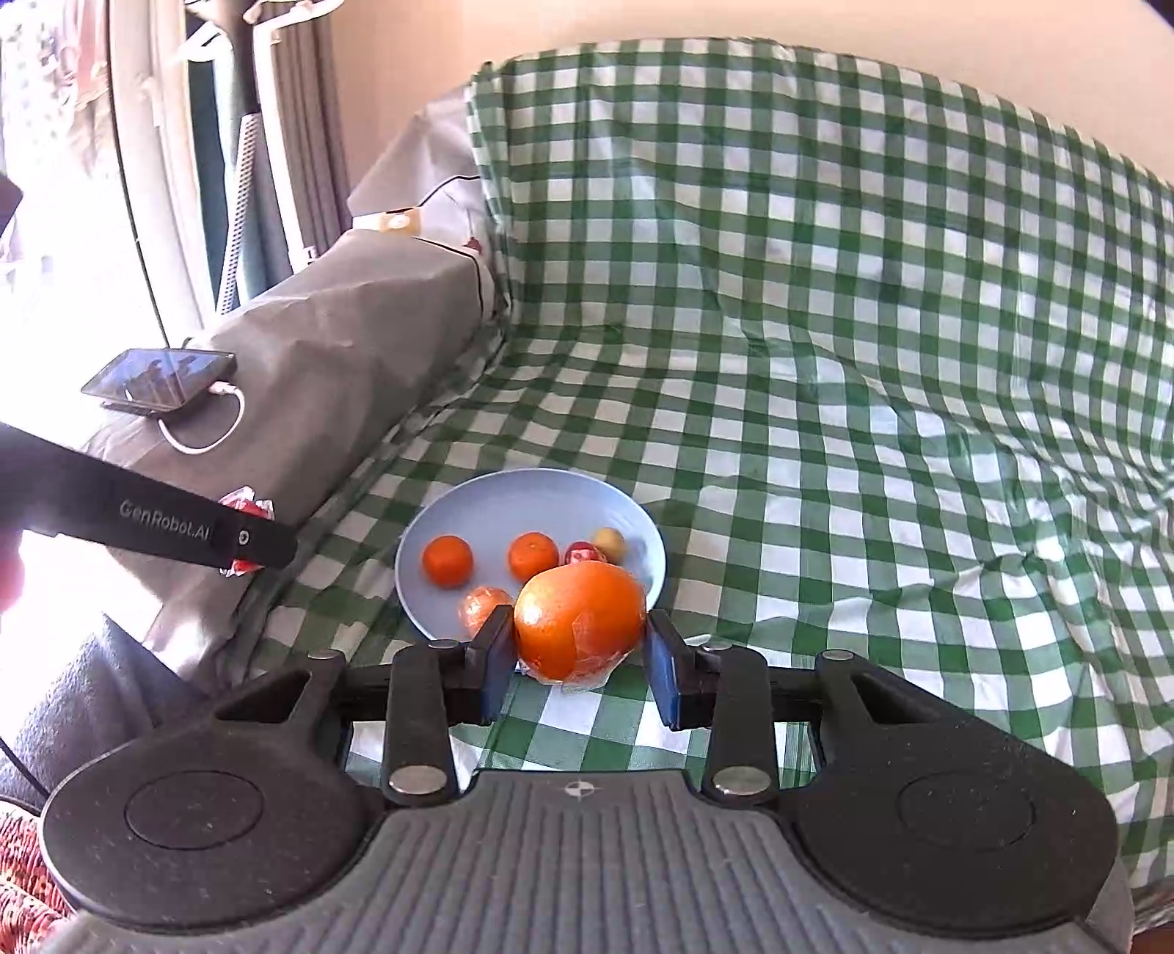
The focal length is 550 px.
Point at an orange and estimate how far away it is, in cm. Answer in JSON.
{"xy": [580, 614], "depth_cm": 12.4}
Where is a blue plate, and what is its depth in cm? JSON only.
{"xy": [486, 511], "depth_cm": 44.0}
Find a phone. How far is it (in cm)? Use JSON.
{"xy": [152, 382], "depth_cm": 31.6}
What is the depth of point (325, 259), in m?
0.512
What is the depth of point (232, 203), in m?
0.620
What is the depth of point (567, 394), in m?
0.591
